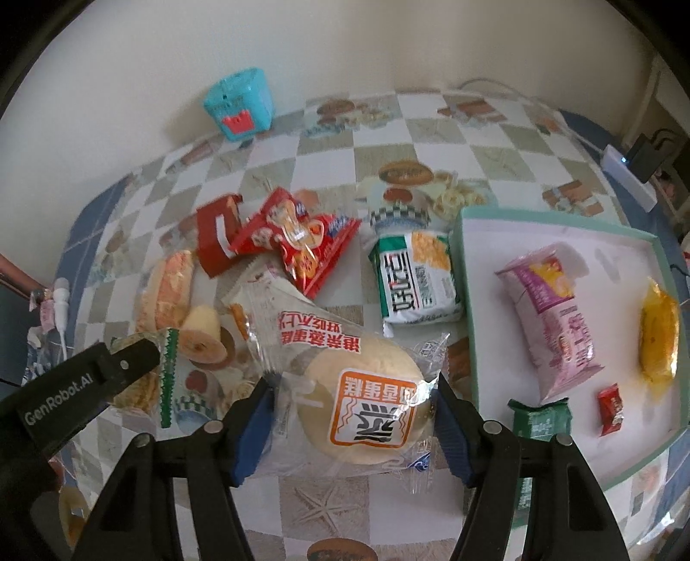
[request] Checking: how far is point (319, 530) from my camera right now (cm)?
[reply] 14.2
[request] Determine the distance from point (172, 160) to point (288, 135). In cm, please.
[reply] 22.9
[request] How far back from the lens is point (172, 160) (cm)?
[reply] 33.2
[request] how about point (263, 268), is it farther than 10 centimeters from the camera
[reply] Yes
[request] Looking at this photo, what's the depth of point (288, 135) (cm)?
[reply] 29.1
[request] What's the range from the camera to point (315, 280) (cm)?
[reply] 19.3
